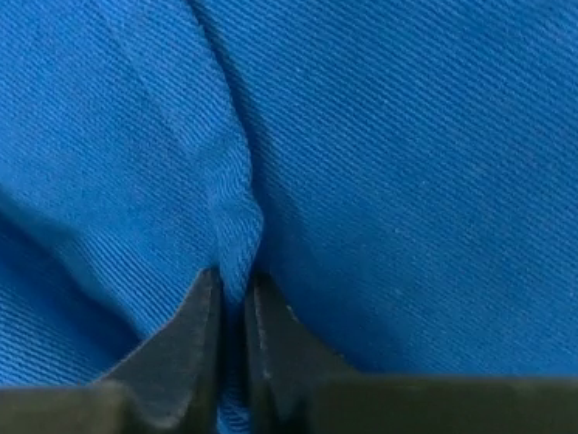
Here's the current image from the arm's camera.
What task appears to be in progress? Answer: The gripper appears to be grasping a piece of cloth, although the photograph does not show what will be done with it next.
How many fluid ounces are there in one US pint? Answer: There are 16 US fluid ounces in one US pint.
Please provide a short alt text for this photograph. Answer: A close-up view of dark gripper fingers pinching a raised fold in blue woven cloth.
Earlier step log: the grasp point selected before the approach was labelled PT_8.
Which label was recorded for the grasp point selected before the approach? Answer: PT_8
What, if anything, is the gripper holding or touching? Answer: The gripper is pinching a fold of blue fabric with a diagonal weave.
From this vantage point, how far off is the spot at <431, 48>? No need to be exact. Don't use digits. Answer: One hundred fourteen millimetres.
